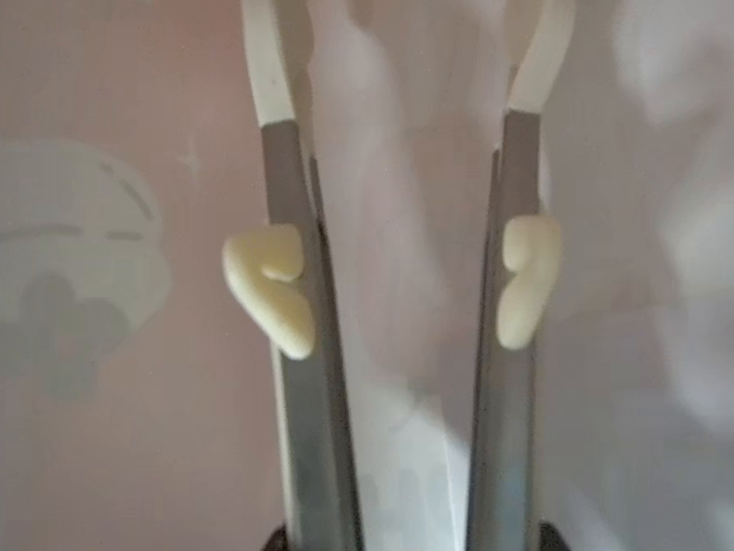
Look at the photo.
Query: Measure the surface at 297,339 to the surface at 299,89, straight line. I need it in inches. Answer in a sentence.
Result: The real-world distance between the surface at 297,339 and the surface at 299,89 is approximately 1.7 in.
Query: how far away is the surface at 343,549 from the camera in this shot
I need it in inches. Answer in a sentence.
Result: From the viewpoint of this photo, the surface at 343,549 is 3.1 in away.
Query: At what distance from the camera does the surface at 713,61 appear? I need it in inches. Answer in a sentence.
Result: The surface at 713,61 is at a depth of 4.9 in.
Query: Compare the surface at 297,339 with the surface at 666,381: which one is closer to the camera? Answer in a sentence.
Result: Out of the surface at 297,339 and the surface at 666,381, closest to the camera is the surface at 297,339.
Query: what is distance of the surface at 299,89 to the camera
I need it in inches. Answer in a sentence.
Result: Seen from the camera, the surface at 299,89 lies at a depth of 3.8 in.
Query: From where this photo was taken, how far away is the surface at 524,446? I need it in inches. Answer in a sentence.
Result: Measured from the camera, the surface at 524,446 is 3.2 in away.
